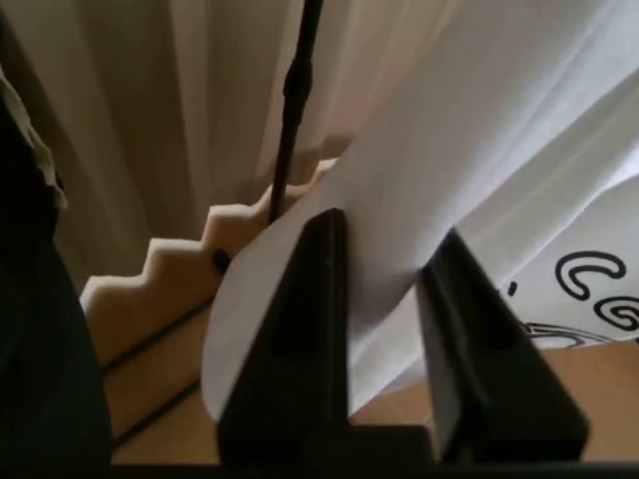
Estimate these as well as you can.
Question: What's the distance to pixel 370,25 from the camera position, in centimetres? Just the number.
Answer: 100

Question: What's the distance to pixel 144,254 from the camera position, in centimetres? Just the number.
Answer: 119

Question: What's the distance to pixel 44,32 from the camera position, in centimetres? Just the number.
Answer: 57

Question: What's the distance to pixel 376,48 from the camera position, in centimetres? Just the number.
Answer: 110

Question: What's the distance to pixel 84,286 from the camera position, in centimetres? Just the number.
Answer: 113

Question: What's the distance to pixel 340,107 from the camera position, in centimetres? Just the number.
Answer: 122

